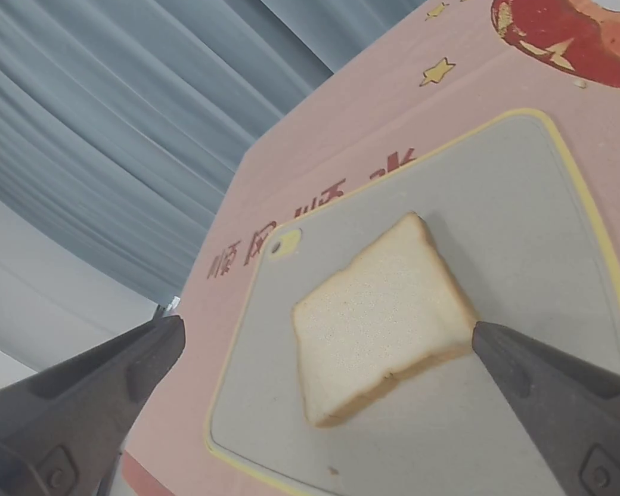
Is the surface at (x=294, y=202) at a shallower depth than the surface at (x=559, y=405)? Answer in JSON.
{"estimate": false}

The surface at (x=559, y=405) and the surface at (x=452, y=200): distance, in centimeters? Answer in JSON.
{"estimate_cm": 11.8}

Guess how far the surface at (x=301, y=311) is from the lens. (Unit: centimeters) Answer in JSON.
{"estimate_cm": 19.2}

